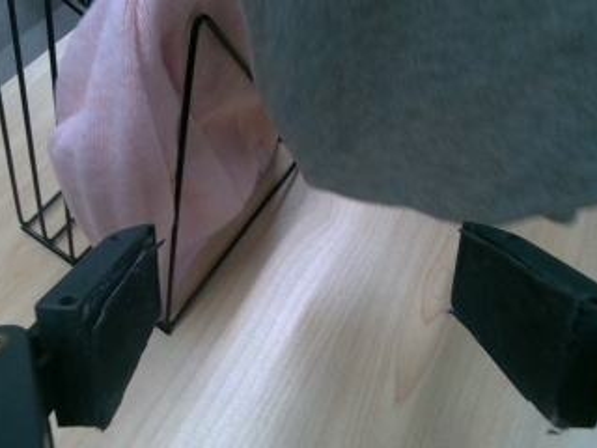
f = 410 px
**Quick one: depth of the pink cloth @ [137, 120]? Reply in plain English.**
Close to 0.147 m.

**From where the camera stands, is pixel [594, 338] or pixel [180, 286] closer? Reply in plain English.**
It's pixel [594, 338].

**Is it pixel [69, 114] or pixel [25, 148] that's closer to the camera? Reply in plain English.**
That's pixel [69, 114].

